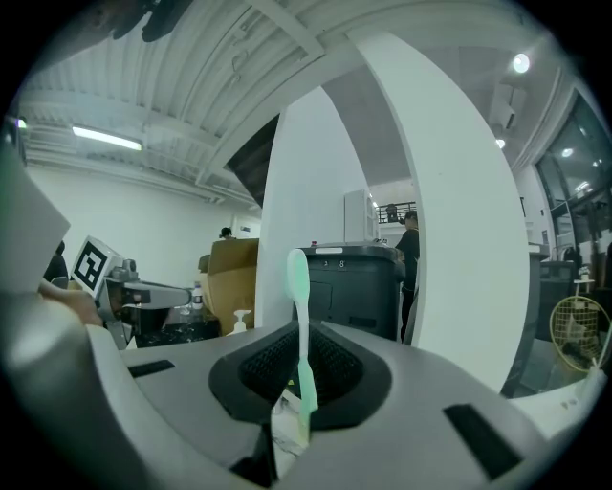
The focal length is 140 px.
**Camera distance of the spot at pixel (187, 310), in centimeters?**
77.7 centimeters

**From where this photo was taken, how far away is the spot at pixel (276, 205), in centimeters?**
93.0 centimeters

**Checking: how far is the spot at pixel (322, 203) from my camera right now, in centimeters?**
139.8 centimeters

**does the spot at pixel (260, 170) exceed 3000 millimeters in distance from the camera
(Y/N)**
N

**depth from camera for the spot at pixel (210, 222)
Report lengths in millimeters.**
2944 millimeters

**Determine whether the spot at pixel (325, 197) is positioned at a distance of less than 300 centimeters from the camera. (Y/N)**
Y

